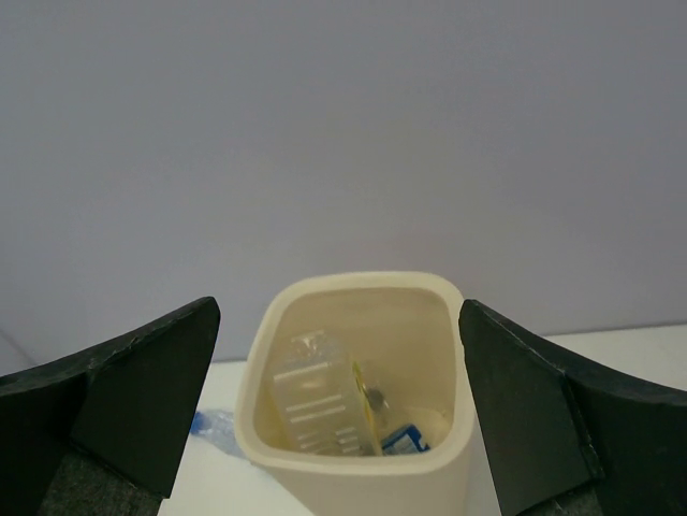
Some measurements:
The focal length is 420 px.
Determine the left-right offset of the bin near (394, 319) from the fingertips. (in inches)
Approximately 2.0 inches right.
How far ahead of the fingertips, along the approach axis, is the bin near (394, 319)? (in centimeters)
Approx. 17.2 centimeters.
